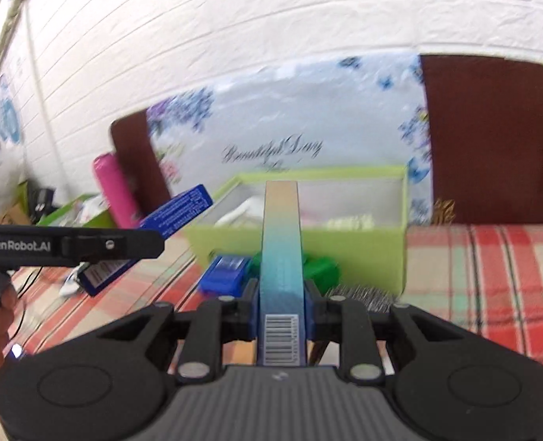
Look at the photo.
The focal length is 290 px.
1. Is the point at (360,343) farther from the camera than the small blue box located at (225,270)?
no
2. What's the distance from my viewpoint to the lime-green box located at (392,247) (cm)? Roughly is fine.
26 centimeters
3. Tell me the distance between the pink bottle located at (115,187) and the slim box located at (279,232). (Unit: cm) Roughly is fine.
56 centimeters
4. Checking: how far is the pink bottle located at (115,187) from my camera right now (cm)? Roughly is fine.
58 centimeters
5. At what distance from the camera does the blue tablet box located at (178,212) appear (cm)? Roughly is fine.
19 centimeters
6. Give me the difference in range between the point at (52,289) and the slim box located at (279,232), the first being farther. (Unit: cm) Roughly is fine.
31 centimeters
